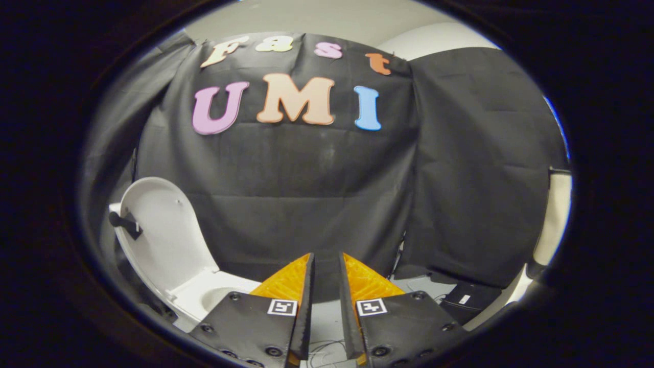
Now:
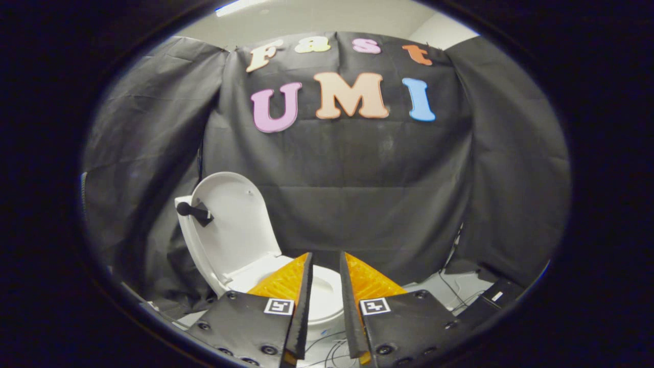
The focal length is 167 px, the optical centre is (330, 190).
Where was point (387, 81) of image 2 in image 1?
[338, 87]
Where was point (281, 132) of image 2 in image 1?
[218, 135]
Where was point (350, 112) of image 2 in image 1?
[293, 117]
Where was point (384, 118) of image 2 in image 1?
[328, 125]
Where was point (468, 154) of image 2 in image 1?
[411, 164]
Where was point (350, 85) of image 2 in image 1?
[299, 88]
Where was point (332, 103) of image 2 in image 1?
[275, 106]
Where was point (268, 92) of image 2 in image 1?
[213, 90]
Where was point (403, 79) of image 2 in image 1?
[356, 87]
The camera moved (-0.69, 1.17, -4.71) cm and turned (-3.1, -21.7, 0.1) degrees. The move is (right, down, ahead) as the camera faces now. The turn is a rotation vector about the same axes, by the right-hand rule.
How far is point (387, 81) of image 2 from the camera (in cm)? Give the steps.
Match in image 1: (338, 87)
Lens distortion: too large to triangulate
Estimated depth ≈ 63.8 cm
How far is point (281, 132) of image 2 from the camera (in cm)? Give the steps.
Match in image 1: (218, 135)
Lens distortion: too large to triangulate
Estimated depth ≈ 77.7 cm
